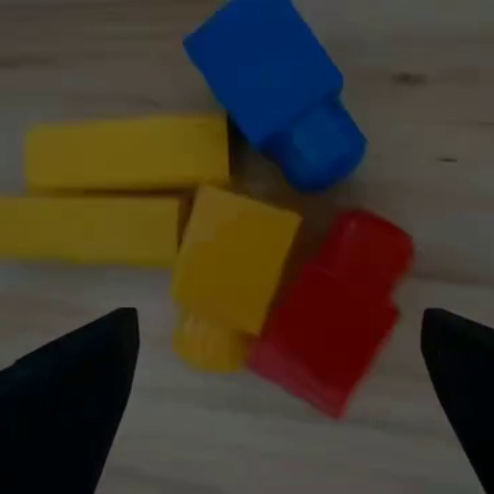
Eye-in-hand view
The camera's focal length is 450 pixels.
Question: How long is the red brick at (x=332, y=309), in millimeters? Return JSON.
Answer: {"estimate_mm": 58}

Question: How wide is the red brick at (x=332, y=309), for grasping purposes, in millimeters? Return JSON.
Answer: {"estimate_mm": 31}

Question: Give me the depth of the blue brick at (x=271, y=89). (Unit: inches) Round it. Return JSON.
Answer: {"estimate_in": 5}

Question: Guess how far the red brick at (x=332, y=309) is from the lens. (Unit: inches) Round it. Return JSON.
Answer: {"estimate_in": 5}

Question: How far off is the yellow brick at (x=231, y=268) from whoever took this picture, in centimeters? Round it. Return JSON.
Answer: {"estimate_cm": 13}

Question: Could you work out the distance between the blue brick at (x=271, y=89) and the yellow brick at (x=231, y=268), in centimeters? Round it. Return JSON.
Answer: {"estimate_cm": 5}

